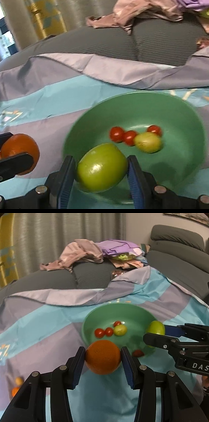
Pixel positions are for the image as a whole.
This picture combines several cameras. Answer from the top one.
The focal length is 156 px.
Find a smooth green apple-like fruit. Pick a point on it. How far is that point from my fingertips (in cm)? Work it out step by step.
Where the fingertips would meet: at (103, 163), depth ≈ 12.9 cm
Smooth green apple-like fruit: at (101, 167), depth ≈ 10.0 cm
Forward = object depth - fingertip depth = 10.0 - 12.9 = -2.9 cm
Right of the fingertips ≈ -0.1 cm
Down from the fingertips ≈ -0.6 cm
Distance = √(forward² + right² + down²) = √((-2.9)² + (-0.1)² + (-0.6)²) = 3.0 cm
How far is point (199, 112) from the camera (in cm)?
29.7
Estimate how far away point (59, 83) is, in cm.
56.9
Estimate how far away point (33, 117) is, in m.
0.473
